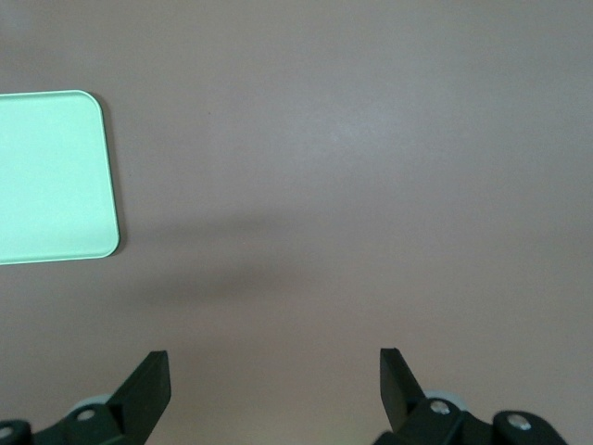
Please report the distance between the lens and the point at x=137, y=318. Around 61.2 centimetres
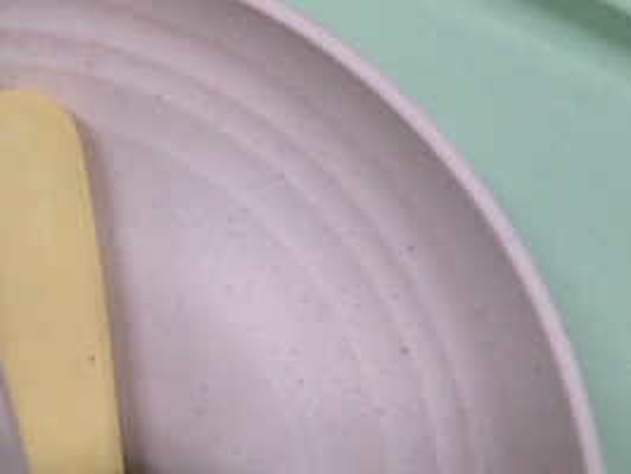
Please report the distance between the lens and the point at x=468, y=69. Around 16.8 centimetres
